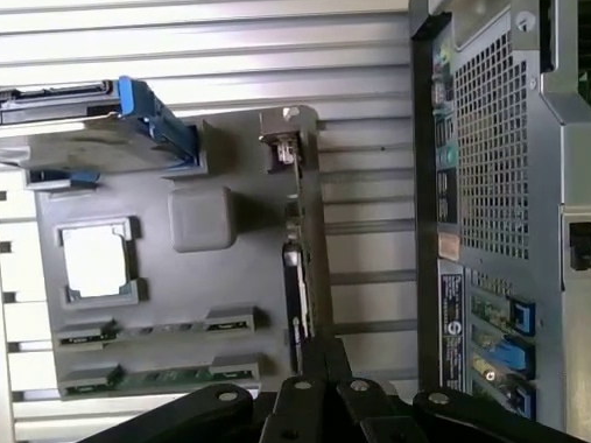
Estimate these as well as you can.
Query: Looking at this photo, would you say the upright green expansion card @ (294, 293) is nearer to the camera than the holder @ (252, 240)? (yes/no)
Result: yes
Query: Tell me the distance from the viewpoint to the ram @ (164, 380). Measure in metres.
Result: roughly 0.331 m
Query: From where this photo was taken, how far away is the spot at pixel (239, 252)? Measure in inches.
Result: roughly 13.7 in
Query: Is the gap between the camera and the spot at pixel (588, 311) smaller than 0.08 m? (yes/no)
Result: no
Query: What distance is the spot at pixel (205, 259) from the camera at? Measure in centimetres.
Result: roughly 34.8 cm
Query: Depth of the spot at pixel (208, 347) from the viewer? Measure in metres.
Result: roughly 0.349 m
